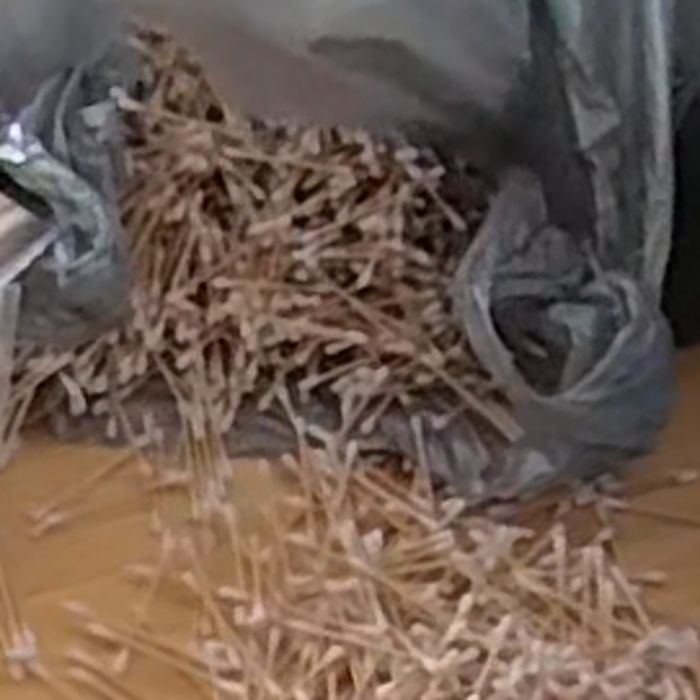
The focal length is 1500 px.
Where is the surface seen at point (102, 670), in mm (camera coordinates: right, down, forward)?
(-95, 123, 565)

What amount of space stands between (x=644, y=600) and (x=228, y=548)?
0.572 ft

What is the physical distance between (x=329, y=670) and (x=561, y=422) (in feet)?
0.474

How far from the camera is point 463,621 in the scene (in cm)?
58.9

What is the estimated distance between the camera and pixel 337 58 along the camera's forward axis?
703 millimetres

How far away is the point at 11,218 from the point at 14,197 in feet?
0.107

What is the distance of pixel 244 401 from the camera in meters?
0.679

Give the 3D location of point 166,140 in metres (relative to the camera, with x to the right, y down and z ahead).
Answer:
(-0.085, -0.096, 0.697)

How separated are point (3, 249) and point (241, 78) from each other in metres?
0.146

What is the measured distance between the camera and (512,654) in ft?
1.900

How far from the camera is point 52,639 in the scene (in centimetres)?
57.0

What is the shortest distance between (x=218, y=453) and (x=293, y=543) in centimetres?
5.9

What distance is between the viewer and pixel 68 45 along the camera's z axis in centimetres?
69.7

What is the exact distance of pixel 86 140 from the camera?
66.9cm

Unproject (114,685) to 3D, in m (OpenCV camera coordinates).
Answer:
(-0.090, 0.128, 0.562)

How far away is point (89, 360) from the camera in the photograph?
66.6 cm

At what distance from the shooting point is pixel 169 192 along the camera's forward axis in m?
0.696
